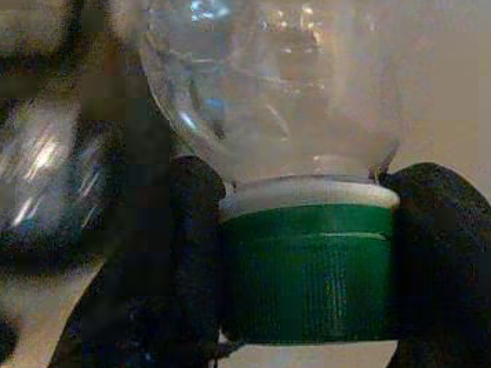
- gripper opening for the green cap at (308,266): 0.023m
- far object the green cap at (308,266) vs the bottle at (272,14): the bottle
